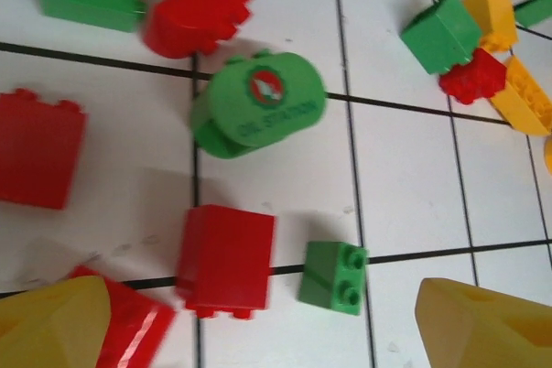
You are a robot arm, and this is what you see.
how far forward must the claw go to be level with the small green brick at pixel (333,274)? 59 millimeters
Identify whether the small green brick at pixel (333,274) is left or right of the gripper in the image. Right
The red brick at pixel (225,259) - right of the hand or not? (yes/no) No
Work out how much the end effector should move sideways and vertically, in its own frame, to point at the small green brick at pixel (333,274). 34 millimeters right, then 49 millimeters down
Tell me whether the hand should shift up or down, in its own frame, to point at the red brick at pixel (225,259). Down
